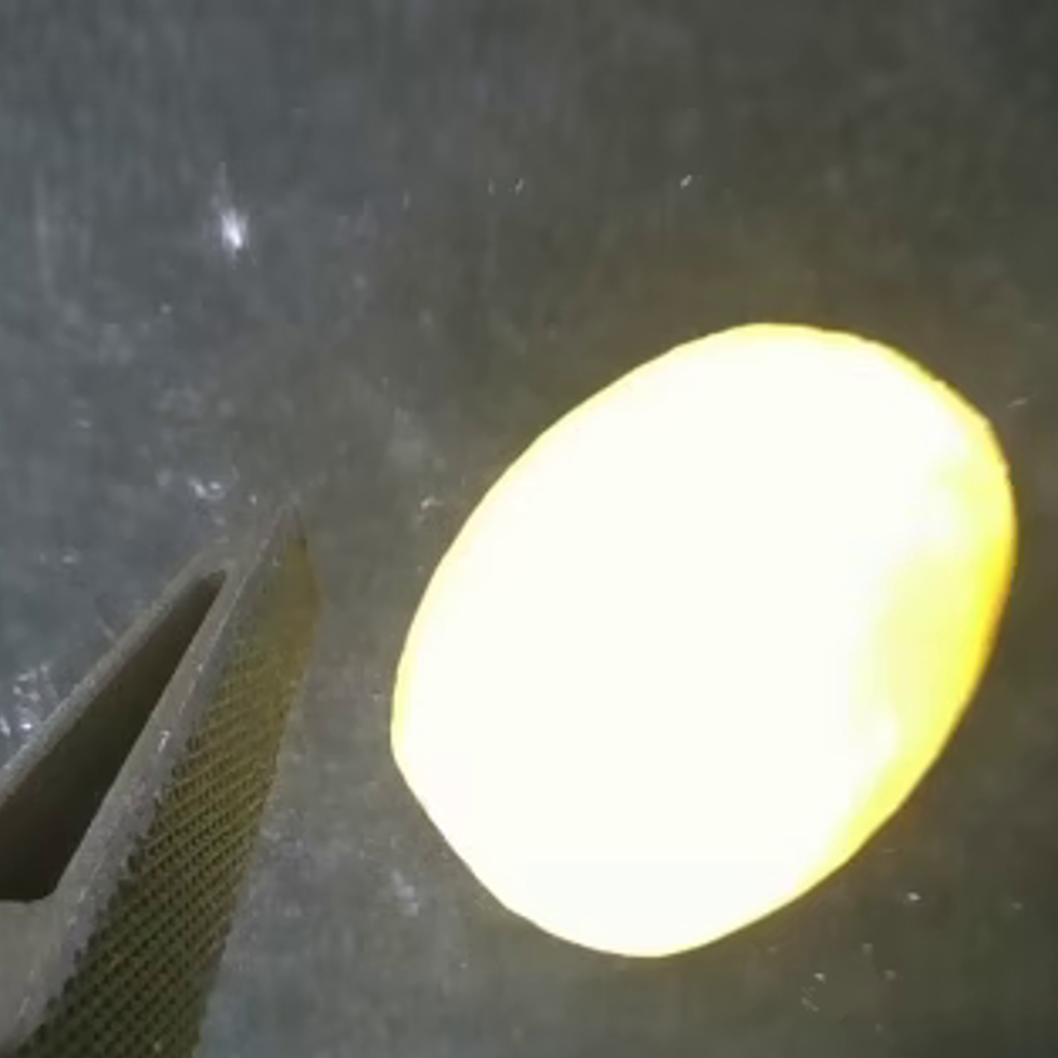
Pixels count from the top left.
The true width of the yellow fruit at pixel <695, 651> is 0.078 m.
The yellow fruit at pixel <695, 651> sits 0.118 m from the camera.
